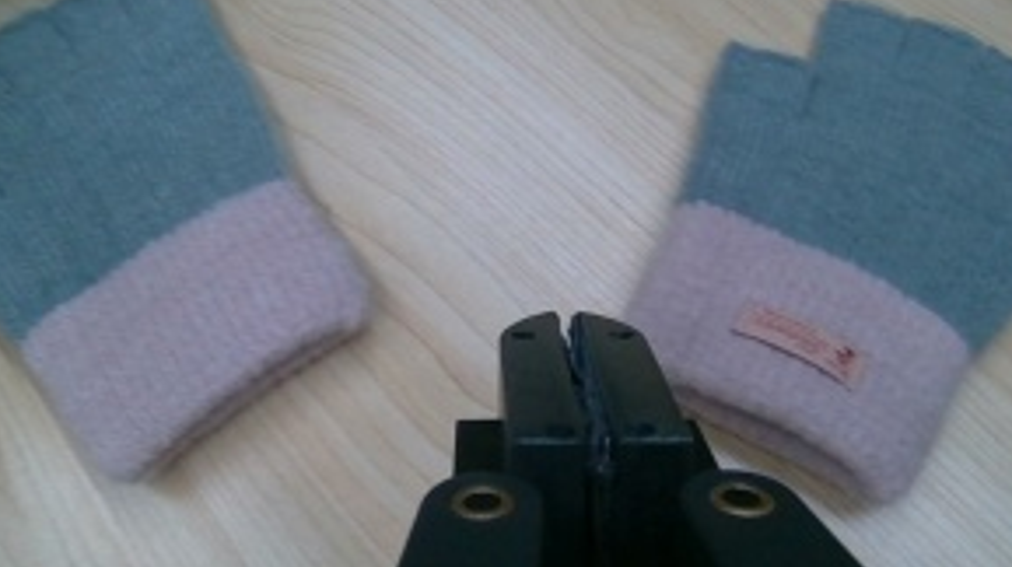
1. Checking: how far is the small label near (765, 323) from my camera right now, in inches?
7.5 inches.
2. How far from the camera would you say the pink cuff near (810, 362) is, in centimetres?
18.6 centimetres.
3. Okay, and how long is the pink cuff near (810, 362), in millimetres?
80 millimetres.
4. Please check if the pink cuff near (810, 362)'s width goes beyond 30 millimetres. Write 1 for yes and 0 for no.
1
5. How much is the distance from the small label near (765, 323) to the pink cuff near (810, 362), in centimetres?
1.4 centimetres.
